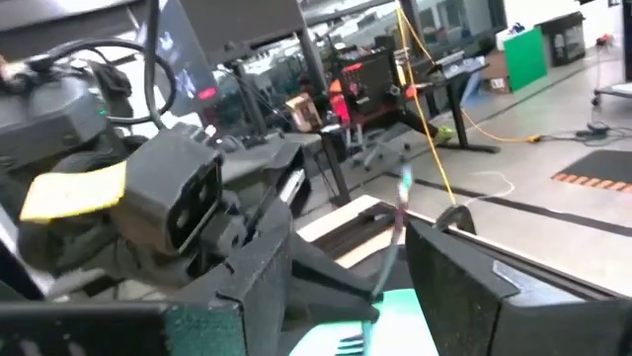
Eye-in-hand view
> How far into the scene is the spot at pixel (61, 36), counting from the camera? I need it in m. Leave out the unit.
2.47
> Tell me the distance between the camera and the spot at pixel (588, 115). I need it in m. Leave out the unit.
2.81
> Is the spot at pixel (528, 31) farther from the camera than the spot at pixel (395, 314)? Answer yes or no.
Yes.
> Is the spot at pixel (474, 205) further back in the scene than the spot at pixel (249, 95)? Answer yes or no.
Yes.
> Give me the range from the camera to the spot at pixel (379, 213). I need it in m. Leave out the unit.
0.64
